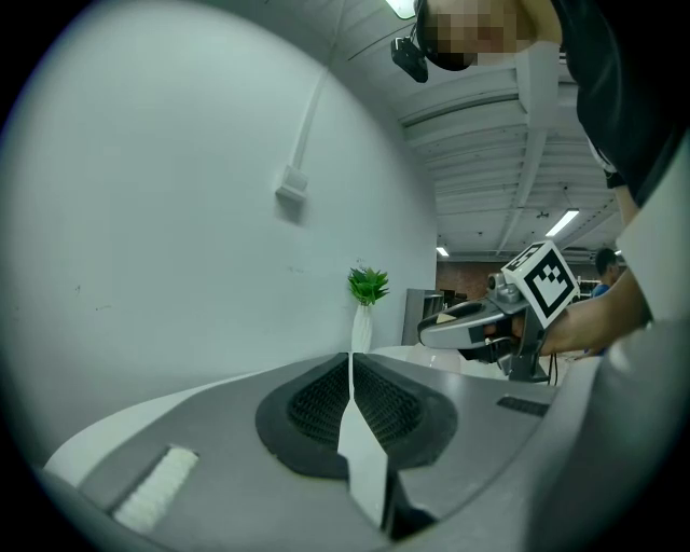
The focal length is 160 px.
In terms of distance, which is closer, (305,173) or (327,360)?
(327,360)

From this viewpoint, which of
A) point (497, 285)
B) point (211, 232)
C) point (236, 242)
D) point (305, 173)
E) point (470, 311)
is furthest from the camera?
point (305, 173)

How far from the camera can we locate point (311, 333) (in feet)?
1.835

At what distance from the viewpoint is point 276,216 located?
45.0 centimetres

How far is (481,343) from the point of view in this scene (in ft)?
0.460

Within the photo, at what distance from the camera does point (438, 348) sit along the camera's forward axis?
172mm

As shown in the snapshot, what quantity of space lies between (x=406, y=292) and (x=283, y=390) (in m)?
1.219

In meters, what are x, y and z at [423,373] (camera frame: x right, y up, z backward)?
(0.043, -0.056, -0.078)

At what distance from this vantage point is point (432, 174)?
1.859m

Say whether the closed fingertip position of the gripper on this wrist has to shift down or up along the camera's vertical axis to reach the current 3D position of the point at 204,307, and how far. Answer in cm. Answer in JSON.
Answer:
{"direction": "down", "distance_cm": 2.6}

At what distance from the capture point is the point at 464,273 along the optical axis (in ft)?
15.346

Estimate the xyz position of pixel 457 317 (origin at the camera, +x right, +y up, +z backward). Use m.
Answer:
(0.160, -0.061, -0.202)

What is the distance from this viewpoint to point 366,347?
0.561m

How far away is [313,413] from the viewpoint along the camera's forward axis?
0.225 ft

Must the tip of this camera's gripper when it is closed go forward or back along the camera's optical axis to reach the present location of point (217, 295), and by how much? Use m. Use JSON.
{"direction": "forward", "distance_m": 0.230}

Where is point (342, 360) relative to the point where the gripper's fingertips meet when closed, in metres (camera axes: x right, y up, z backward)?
(-0.010, -0.002, 0.013)

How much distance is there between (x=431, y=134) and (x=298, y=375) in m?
1.803

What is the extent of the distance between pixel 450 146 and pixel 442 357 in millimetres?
2176

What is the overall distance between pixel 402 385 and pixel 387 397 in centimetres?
1.3

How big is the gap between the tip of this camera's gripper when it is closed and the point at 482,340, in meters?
0.145

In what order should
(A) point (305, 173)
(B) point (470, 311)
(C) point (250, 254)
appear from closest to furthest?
1. (B) point (470, 311)
2. (C) point (250, 254)
3. (A) point (305, 173)

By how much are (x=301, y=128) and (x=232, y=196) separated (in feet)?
1.255

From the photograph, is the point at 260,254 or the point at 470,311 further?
the point at 260,254

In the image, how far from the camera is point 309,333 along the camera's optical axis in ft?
1.821

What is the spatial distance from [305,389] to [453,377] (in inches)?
3.02

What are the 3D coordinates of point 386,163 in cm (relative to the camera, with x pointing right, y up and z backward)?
(26.9, 74.3, -93.9)

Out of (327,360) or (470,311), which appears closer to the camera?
(327,360)
